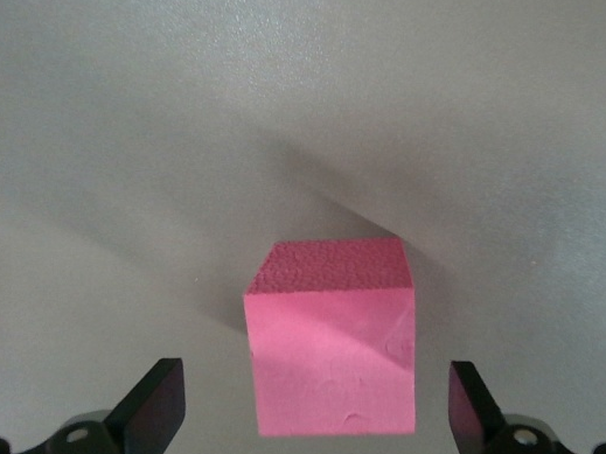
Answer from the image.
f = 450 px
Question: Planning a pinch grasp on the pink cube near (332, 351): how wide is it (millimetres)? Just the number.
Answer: 59

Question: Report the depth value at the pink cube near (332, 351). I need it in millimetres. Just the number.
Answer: 161

